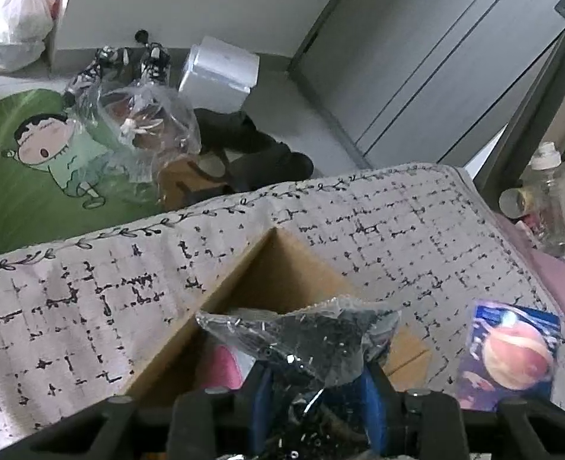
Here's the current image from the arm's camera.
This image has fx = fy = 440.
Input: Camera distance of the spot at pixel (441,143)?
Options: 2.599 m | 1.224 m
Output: 1.224 m
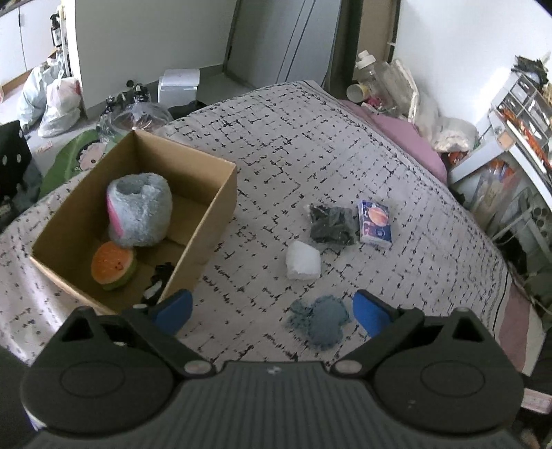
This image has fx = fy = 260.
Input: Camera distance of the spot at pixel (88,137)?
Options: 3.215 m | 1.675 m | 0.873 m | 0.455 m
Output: 0.873 m
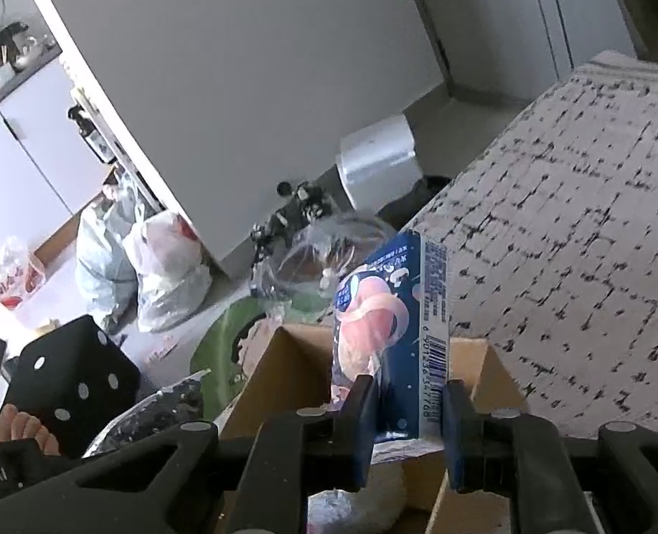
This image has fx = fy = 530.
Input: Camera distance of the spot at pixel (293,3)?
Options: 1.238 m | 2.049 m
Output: 1.238 m
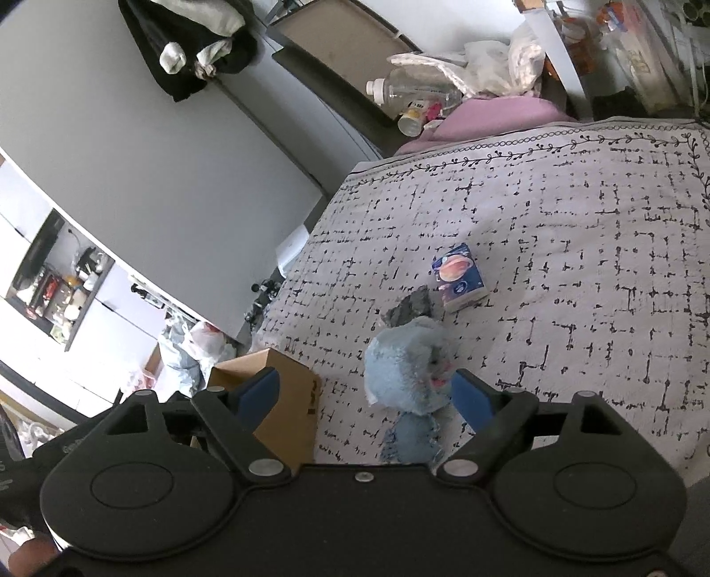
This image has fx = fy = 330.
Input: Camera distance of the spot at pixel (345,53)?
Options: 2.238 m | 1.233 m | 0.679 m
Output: 0.679 m
